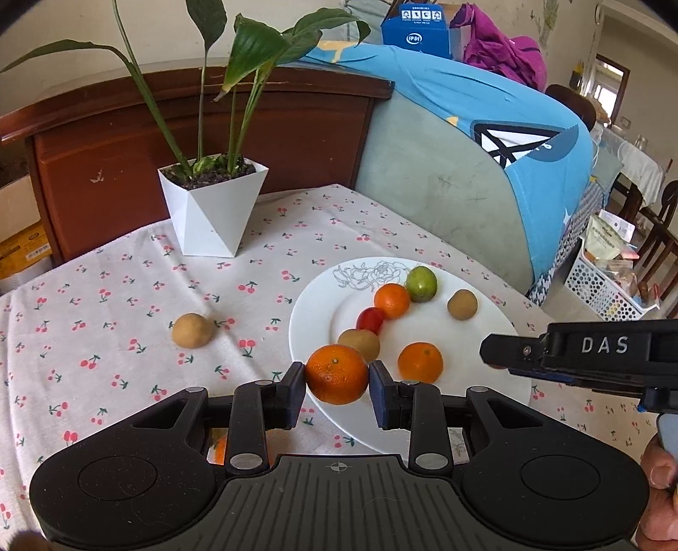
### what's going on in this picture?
a black gripper is holding a small orange fruit above a table with a patterned cloth, a plate of fruit and a potted plant.

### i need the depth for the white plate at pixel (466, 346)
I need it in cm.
26.1

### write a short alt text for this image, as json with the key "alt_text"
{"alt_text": "a black gripper holding an orange fruit in front of a plate on a cherry-print tablecloth, with a potted plant behind"}

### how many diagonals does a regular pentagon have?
a regular pentagon has five diagonals.

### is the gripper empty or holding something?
holding something

